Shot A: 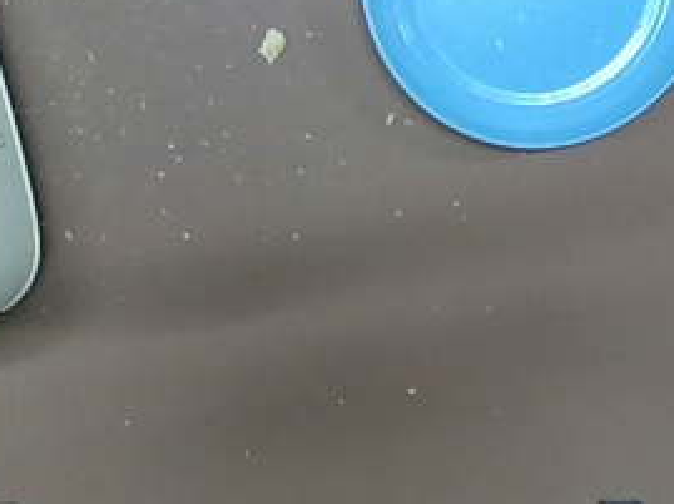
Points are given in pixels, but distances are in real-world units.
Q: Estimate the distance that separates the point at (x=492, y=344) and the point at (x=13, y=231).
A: 28.6 centimeters
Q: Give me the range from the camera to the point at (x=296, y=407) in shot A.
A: 61.1 centimeters
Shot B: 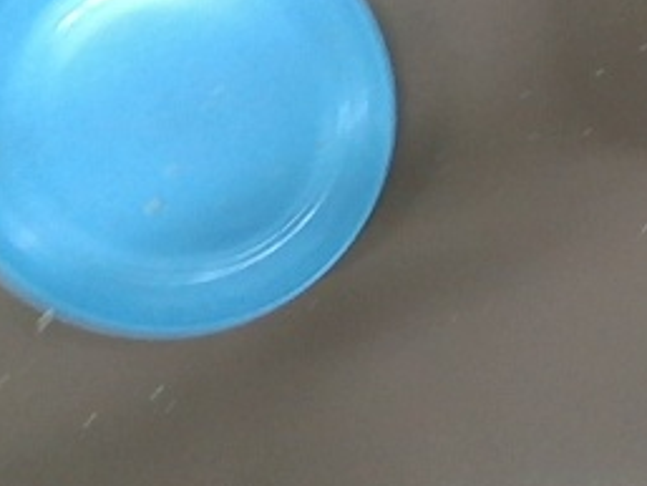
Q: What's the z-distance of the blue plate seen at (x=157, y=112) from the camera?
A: 43.9 centimeters
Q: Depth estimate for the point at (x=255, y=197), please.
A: 45.6 centimeters
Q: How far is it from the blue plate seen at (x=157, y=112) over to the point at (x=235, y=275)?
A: 8.5 centimeters
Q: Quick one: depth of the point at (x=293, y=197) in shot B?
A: 45.7 centimeters
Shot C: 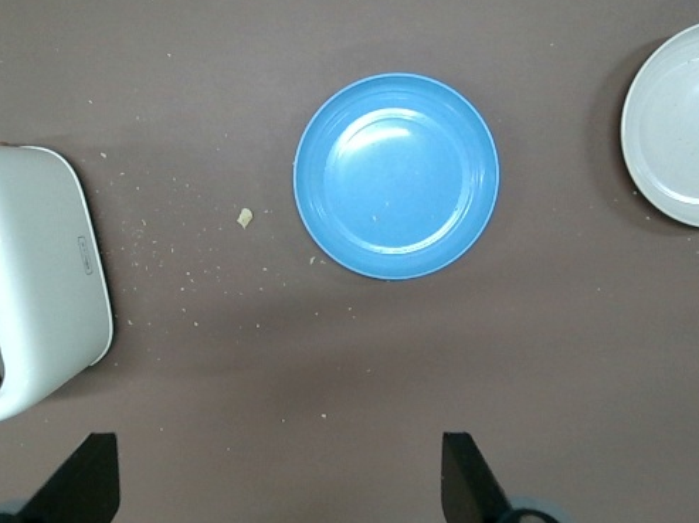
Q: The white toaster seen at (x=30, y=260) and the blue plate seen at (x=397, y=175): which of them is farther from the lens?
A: The blue plate
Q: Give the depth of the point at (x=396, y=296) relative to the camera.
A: 57.4 centimeters
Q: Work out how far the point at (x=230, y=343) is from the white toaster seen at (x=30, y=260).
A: 21.9 centimeters
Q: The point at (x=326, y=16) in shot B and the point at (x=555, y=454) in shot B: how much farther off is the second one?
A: 10.2 centimeters
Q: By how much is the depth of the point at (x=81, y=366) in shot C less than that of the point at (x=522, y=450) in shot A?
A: 11.2 centimeters
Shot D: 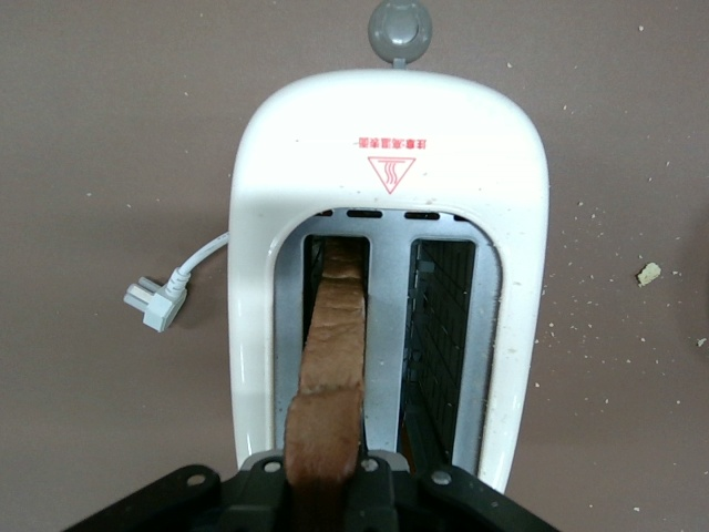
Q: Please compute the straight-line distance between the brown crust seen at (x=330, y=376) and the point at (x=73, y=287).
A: 29.7 centimeters
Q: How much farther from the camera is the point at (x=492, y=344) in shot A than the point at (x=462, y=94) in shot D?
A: 44.6 centimeters
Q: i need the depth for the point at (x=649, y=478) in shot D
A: 38.6 centimeters
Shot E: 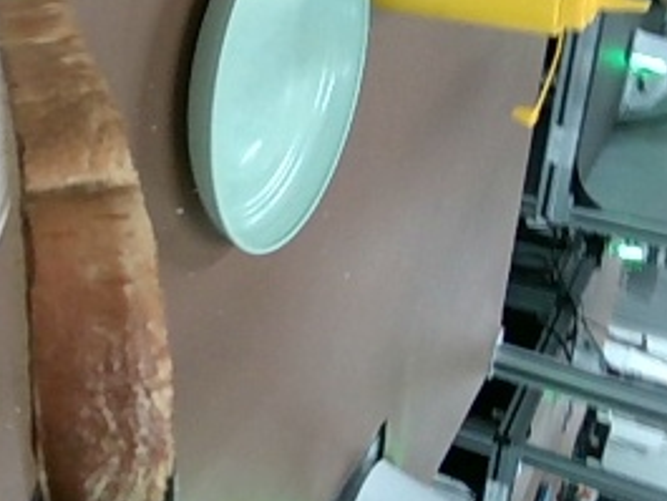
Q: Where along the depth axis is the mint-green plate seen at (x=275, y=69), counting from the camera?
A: 56.2 centimeters
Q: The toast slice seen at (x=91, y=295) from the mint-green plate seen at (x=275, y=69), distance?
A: 45.3 centimeters
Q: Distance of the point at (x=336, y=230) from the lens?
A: 76.0 centimeters
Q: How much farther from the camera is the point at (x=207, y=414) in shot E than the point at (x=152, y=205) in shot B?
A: 16.2 centimeters
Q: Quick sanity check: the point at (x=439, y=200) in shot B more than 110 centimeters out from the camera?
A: No
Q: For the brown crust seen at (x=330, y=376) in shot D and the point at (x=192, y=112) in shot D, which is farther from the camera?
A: The point at (x=192, y=112) in shot D
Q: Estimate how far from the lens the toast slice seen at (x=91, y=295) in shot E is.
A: 12.2 centimeters
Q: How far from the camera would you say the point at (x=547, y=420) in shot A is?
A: 61.0 centimeters
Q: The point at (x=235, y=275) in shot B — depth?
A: 46.5 centimeters
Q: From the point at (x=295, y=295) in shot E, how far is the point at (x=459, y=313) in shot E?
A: 65.5 centimeters
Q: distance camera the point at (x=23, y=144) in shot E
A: 13.8 centimeters
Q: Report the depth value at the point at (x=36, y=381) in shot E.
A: 12.2 centimeters
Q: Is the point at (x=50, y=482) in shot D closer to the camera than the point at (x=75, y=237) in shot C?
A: Yes
